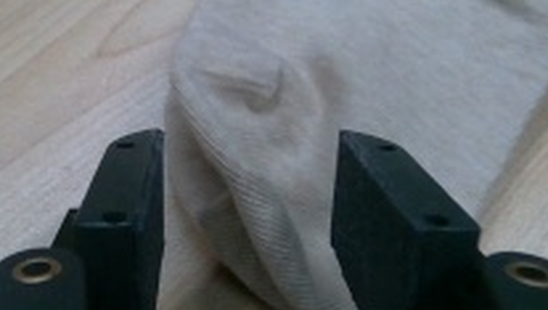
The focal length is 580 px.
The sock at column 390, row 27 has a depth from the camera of 148 millimeters.
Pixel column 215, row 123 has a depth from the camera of 110 millimeters.
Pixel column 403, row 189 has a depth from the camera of 82 millimeters.
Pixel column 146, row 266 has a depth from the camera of 76 millimeters.
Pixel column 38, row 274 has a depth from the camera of 65 millimeters.
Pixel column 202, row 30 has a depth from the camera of 130 millimeters.
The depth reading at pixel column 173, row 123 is 127 millimeters.
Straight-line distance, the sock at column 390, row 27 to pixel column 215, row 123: 61 millimeters.
